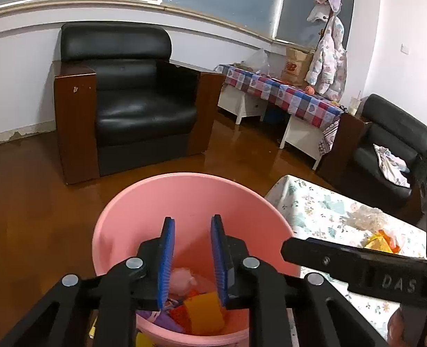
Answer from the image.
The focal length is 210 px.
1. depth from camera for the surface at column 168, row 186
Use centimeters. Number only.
28.4
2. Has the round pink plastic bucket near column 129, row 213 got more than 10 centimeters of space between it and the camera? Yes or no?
Yes
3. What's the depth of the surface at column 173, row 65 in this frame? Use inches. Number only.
46.5
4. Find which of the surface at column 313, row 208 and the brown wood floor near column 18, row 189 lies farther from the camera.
brown wood floor near column 18, row 189
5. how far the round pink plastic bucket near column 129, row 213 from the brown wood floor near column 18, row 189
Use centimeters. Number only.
100.3
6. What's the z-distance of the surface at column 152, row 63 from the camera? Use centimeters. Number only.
127.7
